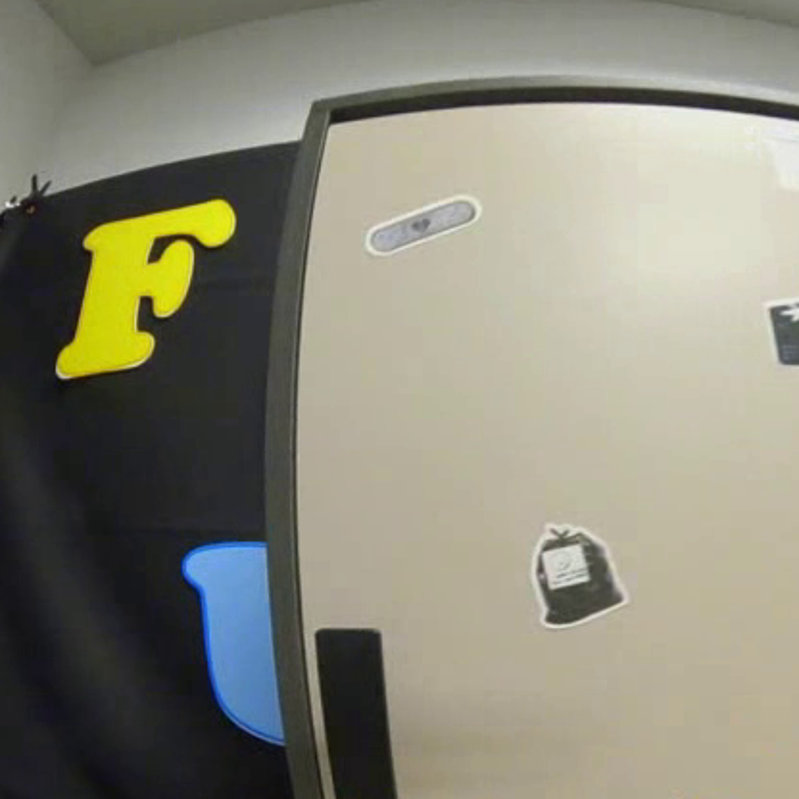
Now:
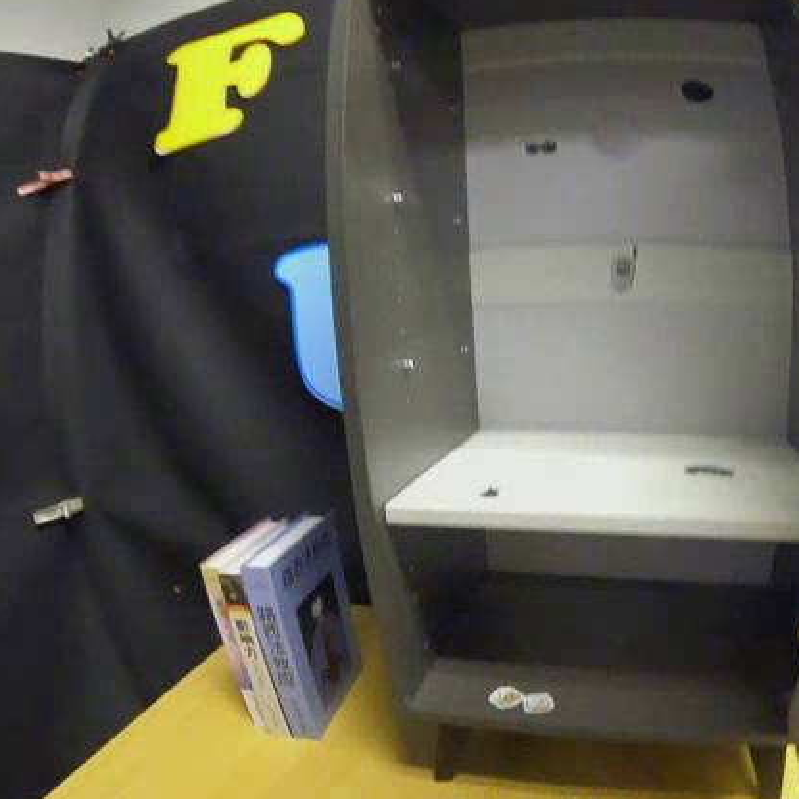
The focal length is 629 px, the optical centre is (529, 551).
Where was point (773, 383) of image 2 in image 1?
hidden
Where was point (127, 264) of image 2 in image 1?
[19, 517]
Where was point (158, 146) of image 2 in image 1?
[59, 367]
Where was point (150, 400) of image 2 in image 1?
[44, 683]
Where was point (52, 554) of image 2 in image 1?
out of view
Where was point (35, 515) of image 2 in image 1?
out of view
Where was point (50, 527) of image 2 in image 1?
out of view
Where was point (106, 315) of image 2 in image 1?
out of view
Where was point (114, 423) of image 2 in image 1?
[6, 699]
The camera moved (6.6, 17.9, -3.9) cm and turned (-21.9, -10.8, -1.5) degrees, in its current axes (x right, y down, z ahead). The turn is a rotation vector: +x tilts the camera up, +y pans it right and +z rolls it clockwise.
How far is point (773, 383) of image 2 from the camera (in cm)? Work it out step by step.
Same point in image 1: hidden, so can't triangulate
Depth by eye ≈ 61.0 cm
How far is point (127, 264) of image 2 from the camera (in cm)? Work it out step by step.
Same point in image 1: (19, 517)
Lens distortion: too large to triangulate
Depth by eye ≈ 72.1 cm
